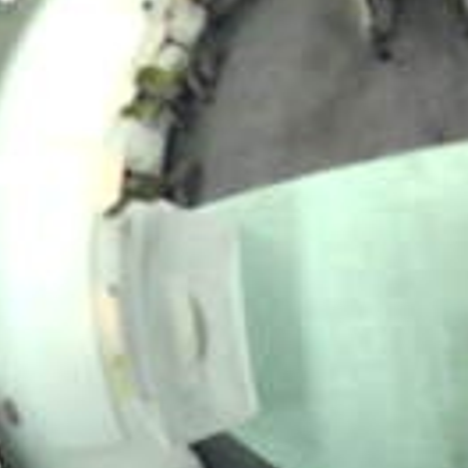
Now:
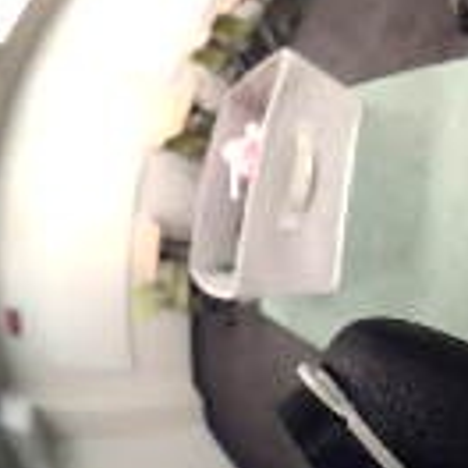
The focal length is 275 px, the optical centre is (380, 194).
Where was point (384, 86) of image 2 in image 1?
[257, 204]
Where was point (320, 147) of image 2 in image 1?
[198, 294]
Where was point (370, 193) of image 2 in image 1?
[260, 327]
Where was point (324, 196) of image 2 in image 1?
[217, 339]
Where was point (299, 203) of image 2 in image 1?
[192, 357]
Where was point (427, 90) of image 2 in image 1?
[293, 213]
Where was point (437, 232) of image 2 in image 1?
[321, 377]
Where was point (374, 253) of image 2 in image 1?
[275, 386]
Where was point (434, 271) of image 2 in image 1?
[325, 411]
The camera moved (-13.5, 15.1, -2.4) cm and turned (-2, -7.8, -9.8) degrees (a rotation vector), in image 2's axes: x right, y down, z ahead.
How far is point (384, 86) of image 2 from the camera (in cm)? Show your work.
In image 1: (257, 204)
Lens distortion: too large to triangulate
Depth by eye ≈ 43.4 cm
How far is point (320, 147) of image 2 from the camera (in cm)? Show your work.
In image 1: (198, 294)
Lens distortion: too large to triangulate
Depth by eye ≈ 37.8 cm
